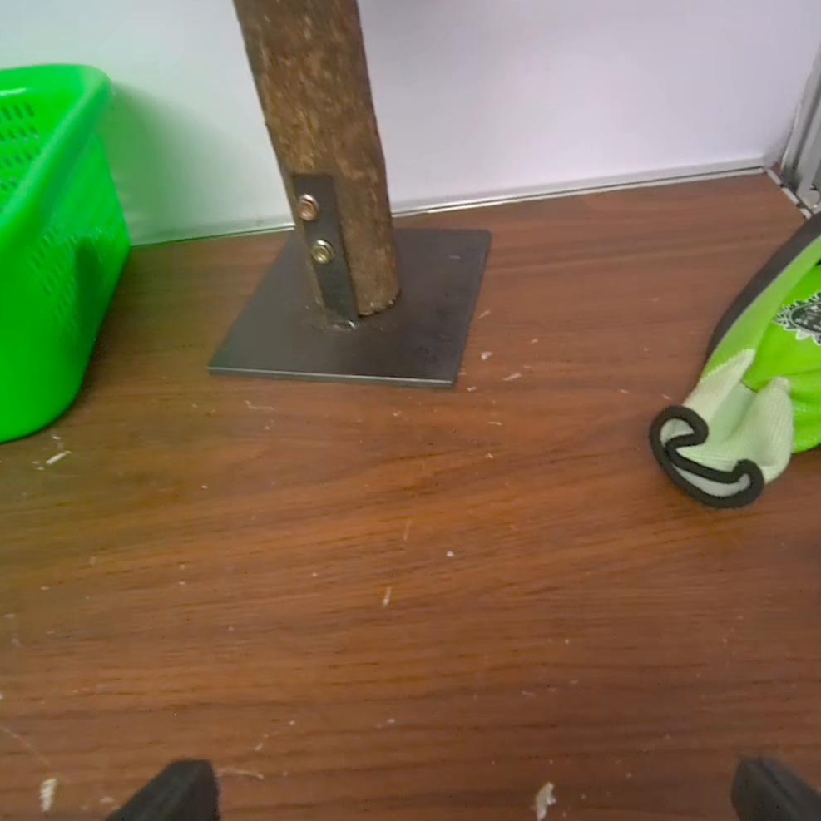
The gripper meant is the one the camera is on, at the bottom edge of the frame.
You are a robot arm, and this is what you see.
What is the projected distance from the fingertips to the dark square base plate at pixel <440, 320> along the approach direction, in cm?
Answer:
around 27.5 cm
